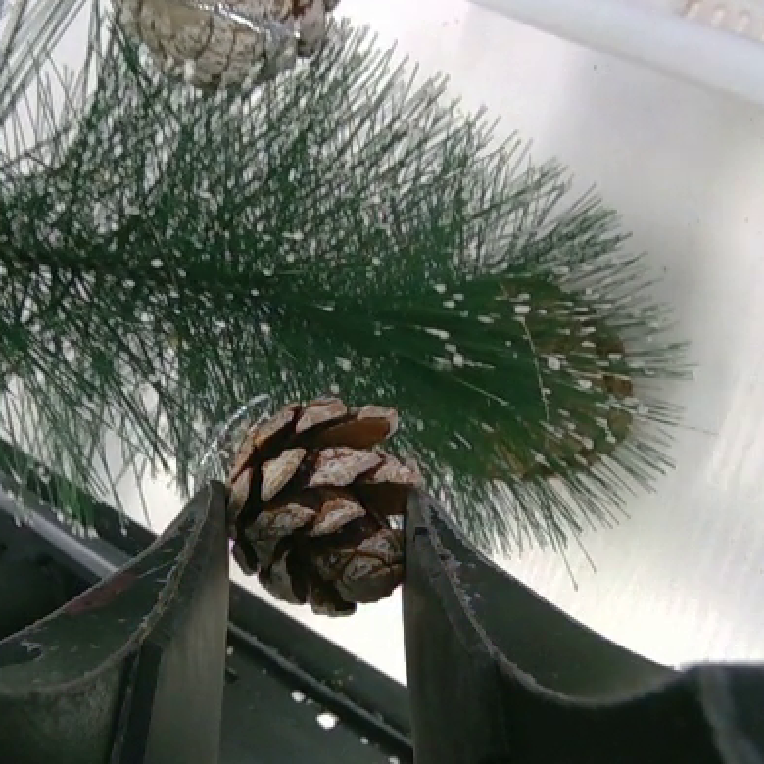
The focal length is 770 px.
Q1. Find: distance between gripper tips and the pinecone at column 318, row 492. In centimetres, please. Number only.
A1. 1.2

